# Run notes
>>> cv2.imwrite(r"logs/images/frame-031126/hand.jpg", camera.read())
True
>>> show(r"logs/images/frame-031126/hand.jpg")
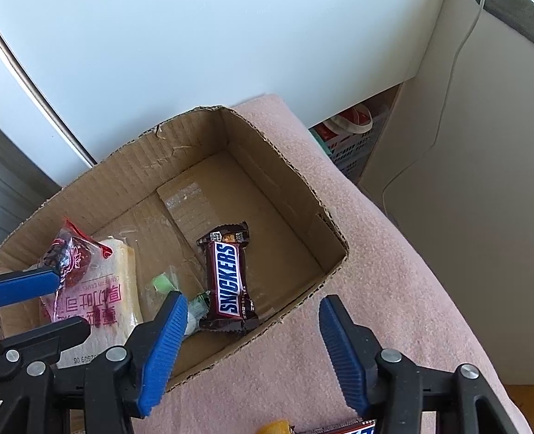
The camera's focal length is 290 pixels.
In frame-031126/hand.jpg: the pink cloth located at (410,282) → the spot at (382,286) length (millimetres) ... 26
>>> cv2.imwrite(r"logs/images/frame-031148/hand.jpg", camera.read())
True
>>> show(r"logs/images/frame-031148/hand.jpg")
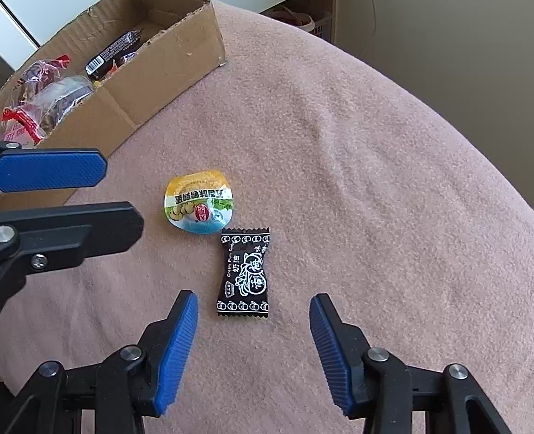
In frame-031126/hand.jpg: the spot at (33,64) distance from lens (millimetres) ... 131
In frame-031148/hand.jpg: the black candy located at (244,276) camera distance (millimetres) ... 152
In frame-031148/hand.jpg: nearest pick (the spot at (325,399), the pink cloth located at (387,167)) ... spot at (325,399)
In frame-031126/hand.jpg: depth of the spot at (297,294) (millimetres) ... 211
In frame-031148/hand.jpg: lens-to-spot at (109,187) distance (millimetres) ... 191
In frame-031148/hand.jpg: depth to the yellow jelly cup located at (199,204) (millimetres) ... 157
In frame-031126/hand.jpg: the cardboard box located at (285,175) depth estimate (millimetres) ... 202
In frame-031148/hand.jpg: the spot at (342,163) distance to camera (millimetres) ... 175
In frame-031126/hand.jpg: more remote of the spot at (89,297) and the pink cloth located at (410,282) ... pink cloth located at (410,282)
